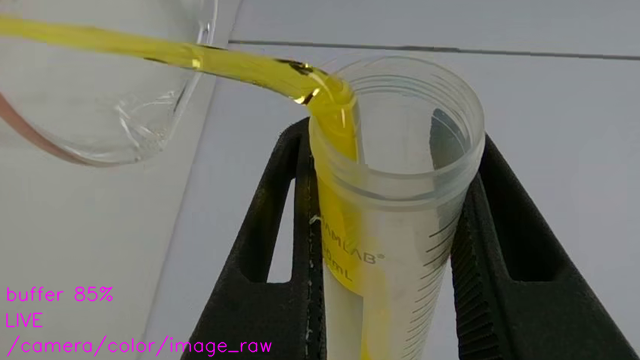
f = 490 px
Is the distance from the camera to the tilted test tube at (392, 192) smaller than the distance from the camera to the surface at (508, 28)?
yes
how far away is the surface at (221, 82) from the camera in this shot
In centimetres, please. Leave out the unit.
41.2
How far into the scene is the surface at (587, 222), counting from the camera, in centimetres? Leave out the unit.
31.9
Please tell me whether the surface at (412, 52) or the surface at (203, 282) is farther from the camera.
surface at (412, 52)
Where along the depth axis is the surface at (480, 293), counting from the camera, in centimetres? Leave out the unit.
8.1
